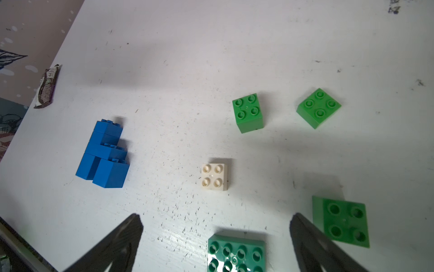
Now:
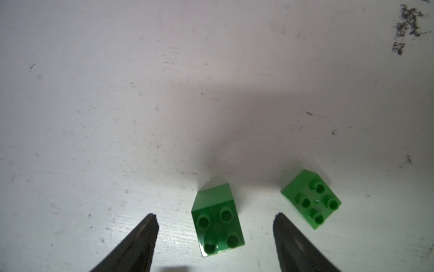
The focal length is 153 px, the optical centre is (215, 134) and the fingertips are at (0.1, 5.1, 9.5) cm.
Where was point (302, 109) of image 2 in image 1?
[312, 59]
